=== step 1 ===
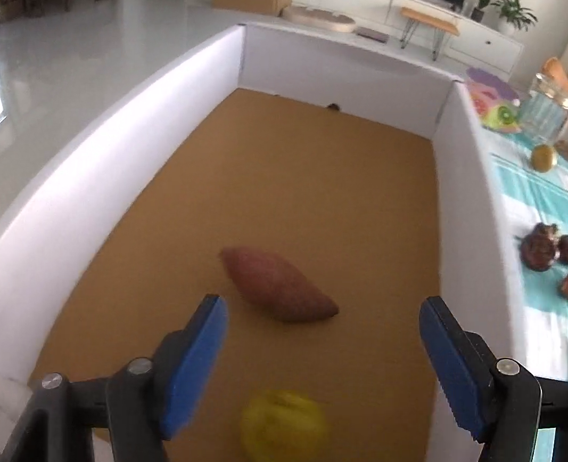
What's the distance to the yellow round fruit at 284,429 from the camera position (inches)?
5.9 in
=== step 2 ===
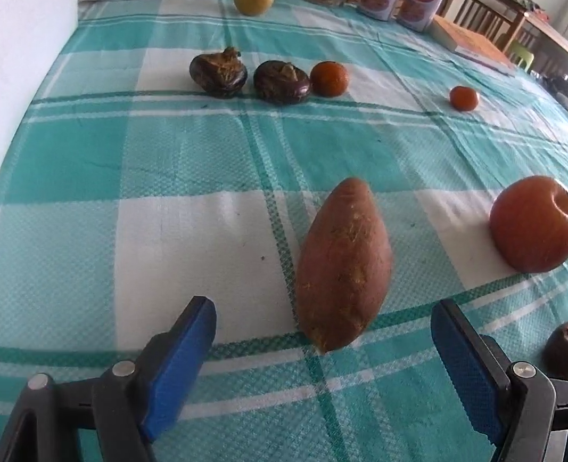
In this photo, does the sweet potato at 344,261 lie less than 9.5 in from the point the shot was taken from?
yes
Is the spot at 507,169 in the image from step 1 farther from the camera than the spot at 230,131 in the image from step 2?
yes
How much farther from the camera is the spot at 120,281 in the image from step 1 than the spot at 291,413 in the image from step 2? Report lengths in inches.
4.5 in
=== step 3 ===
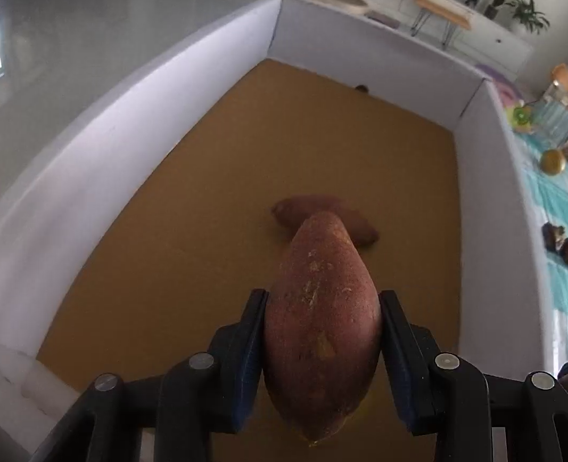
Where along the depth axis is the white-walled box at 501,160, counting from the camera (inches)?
9.6 in
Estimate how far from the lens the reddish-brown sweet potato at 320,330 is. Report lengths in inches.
3.3 in
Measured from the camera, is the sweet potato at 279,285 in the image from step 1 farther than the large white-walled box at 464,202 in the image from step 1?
no
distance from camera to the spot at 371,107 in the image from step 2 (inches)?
10.0 in
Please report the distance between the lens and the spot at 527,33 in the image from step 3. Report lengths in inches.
71.9 in
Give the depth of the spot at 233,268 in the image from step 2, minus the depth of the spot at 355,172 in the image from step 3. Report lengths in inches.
-6.4 in
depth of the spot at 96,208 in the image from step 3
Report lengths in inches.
7.7 in
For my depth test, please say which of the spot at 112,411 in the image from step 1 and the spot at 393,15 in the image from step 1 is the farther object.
the spot at 393,15 in the image from step 1
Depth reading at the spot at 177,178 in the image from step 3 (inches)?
10.2 in
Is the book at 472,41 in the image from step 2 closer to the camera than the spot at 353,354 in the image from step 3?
no
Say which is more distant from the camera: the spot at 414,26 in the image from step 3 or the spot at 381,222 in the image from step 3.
the spot at 414,26 in the image from step 3
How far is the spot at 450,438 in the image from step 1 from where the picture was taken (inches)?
5.9 in
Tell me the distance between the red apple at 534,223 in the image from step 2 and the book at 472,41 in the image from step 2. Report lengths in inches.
21.4 in
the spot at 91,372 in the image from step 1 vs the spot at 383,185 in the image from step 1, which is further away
the spot at 383,185 in the image from step 1
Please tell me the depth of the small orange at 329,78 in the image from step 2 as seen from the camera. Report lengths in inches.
9.3 in
